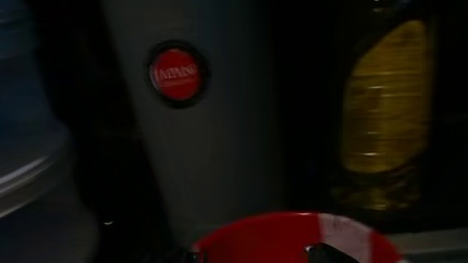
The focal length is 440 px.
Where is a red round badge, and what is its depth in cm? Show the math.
Pixel: (175, 72)
Opposite edges: (171, 48), (180, 101)
Apparent span = sqrt((180 - 171)**2 + (101 - 48)**2) = 54 px
Actual span ~ 3.7 cm
Distance = focal length * actual span / apparent span = 440 * 3.7 / 54 = 30.1 cm
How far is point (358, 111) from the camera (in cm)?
39.8
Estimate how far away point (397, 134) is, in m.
0.399
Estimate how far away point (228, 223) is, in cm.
37.4
